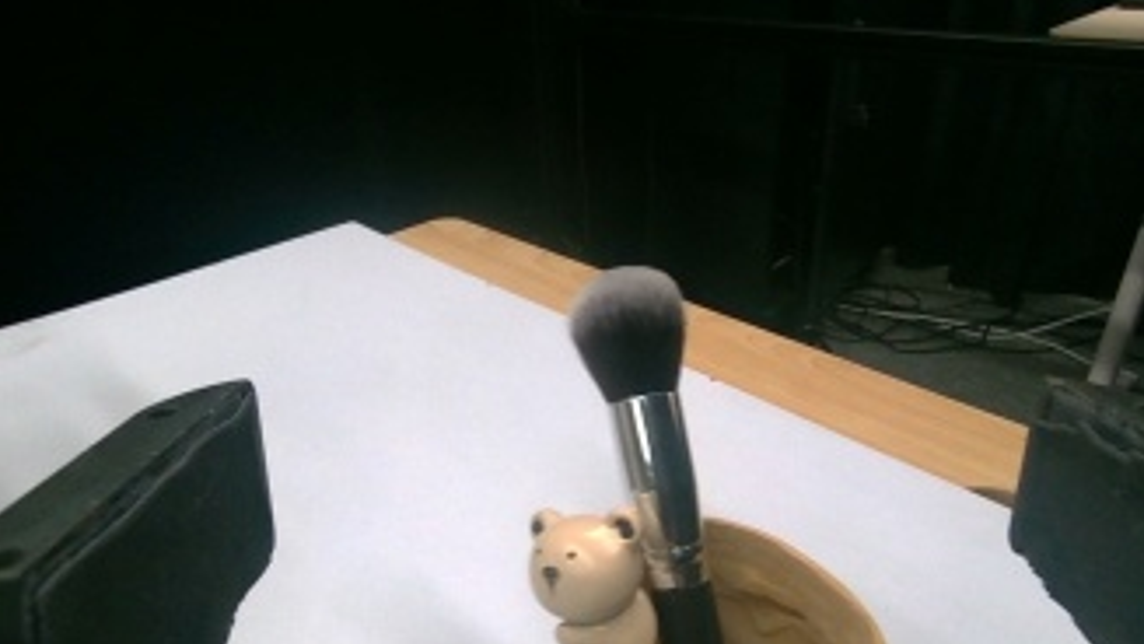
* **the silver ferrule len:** 0.049m
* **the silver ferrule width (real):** 0.017m
